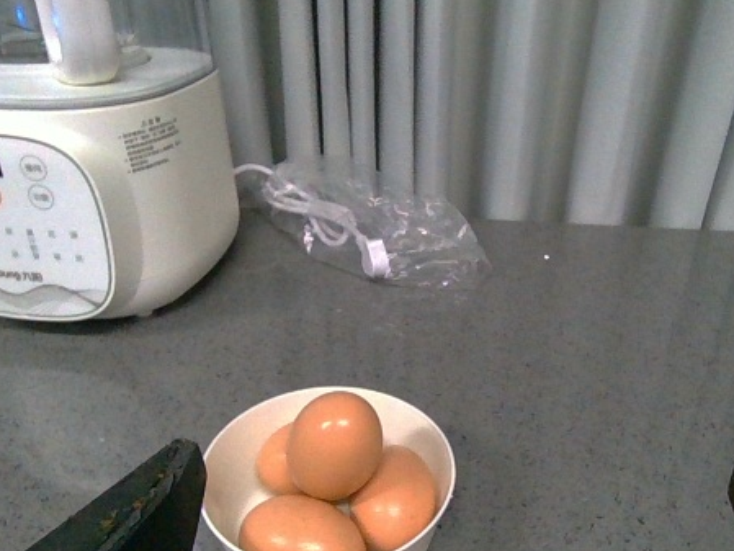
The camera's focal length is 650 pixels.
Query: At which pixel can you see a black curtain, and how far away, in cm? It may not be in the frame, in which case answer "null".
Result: null
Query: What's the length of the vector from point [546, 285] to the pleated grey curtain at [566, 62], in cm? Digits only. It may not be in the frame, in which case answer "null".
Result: 23.8
